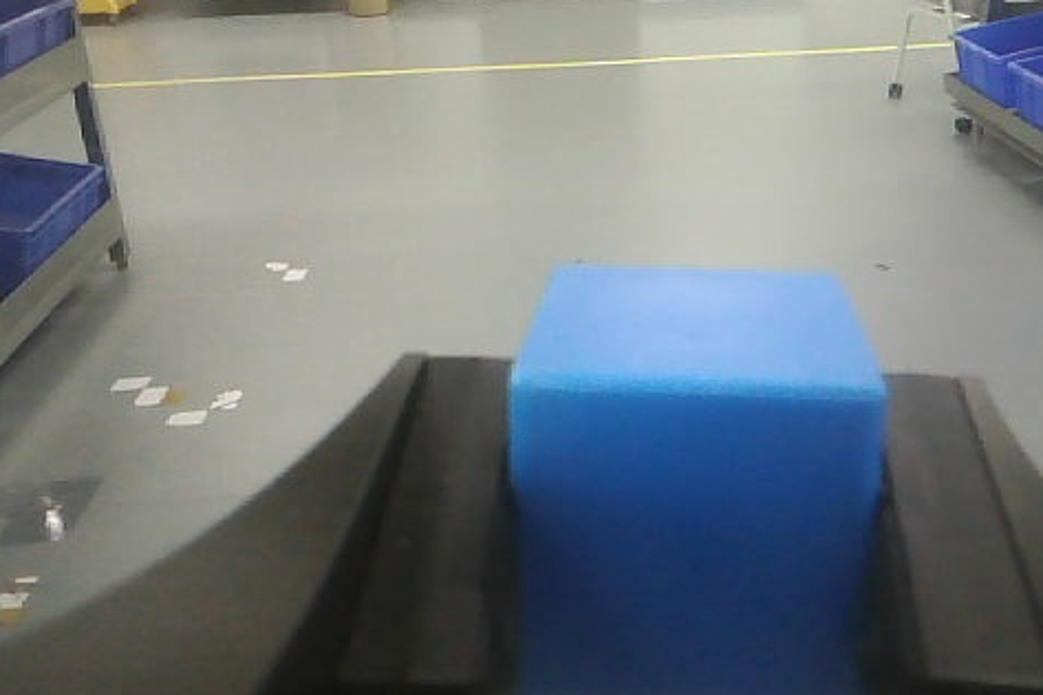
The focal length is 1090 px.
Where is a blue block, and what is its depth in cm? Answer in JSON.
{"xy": [697, 411], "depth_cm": 9.3}
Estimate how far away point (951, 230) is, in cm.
272.5
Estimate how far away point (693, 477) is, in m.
0.095
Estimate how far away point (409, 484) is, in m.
0.091
